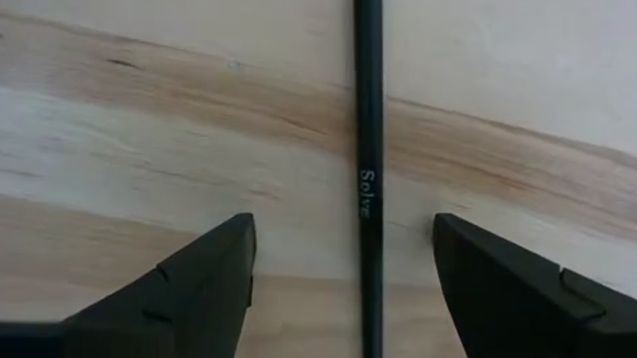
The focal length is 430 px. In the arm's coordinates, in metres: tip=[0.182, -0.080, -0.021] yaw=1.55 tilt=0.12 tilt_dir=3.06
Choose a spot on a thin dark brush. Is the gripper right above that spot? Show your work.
Thin dark brush: pixel (369, 151)
Spot straight below the gripper: (345, 224)
Offset right in the picture ~ 0.005 m
Offset up in the picture ~ 0.020 m
Picture right, in the arm's axes = (cos(yaw), sin(yaw)) = (cos(1.55), sin(1.55)) = (0.021, 1.000)
Picture up, in the arm's axes = (-sin(yaw), cos(yaw)) = (-1.000, 0.021)
Move = offset right * picture right + offset up * picture up = 0.005 * (0.021, 1.000) + 0.020 * (-1.000, 0.021) = (-0.020, 0.005) m
Goal = tip + move = (0.182, -0.080) + (-0.020, 0.005) = (0.162, -0.075) m
Length of the move = sqrt((-0.020)**2 + 0.005**2) = 0.021 m
Lined up (within 0.02 m)? 0.021 >= 0.02, so no
